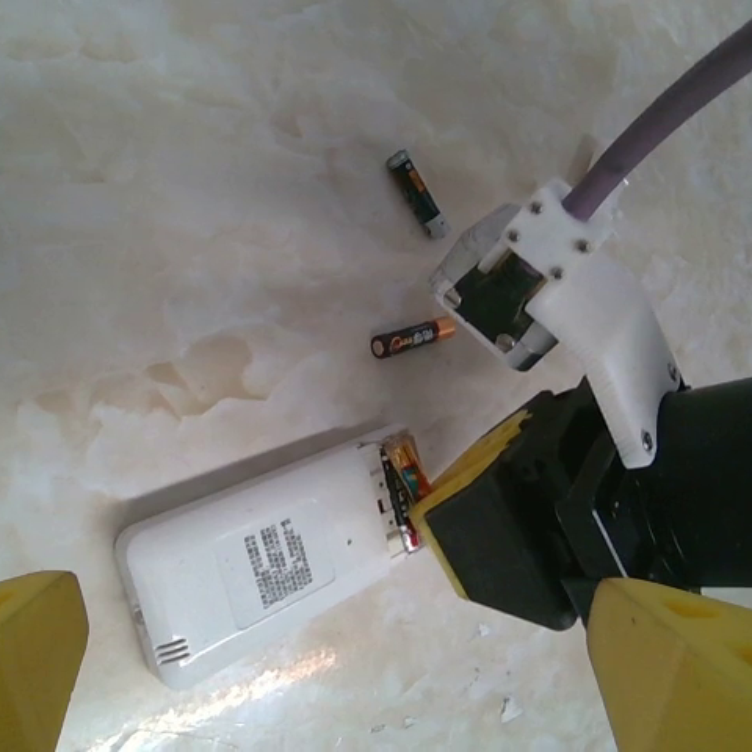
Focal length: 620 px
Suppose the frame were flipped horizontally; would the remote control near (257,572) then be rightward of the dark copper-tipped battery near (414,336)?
Yes.
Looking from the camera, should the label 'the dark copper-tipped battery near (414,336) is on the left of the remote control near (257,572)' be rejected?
Yes.
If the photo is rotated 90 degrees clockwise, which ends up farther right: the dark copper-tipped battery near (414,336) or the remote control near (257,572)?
The dark copper-tipped battery.
